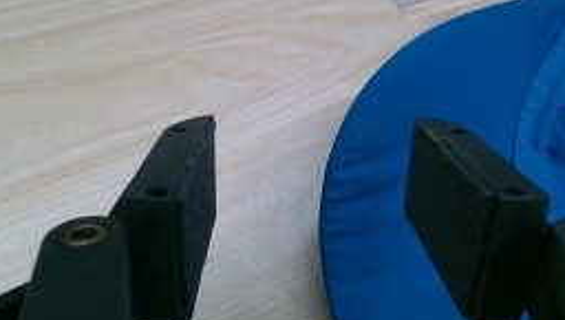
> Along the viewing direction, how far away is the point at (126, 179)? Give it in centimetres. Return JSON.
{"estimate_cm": 16.0}
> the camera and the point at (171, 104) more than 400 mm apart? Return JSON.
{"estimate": false}
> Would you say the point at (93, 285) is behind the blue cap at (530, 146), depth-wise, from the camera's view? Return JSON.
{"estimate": false}
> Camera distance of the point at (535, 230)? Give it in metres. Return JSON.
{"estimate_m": 0.076}
